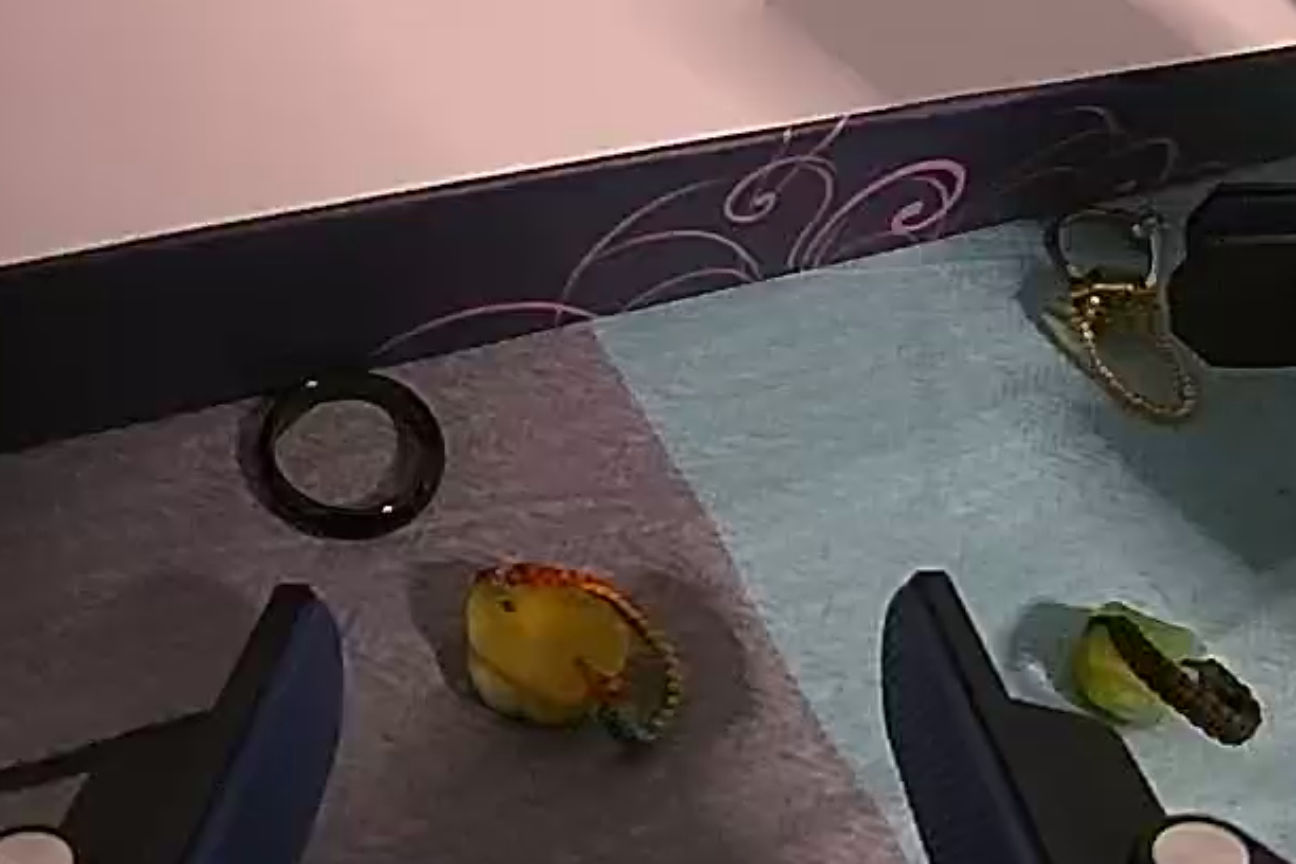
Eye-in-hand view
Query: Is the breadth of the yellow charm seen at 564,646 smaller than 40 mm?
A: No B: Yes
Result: B: Yes
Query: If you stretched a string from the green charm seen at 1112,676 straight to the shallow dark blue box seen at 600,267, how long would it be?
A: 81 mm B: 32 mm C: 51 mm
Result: A: 81 mm
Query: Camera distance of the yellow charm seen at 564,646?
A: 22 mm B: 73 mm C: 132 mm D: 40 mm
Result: C: 132 mm
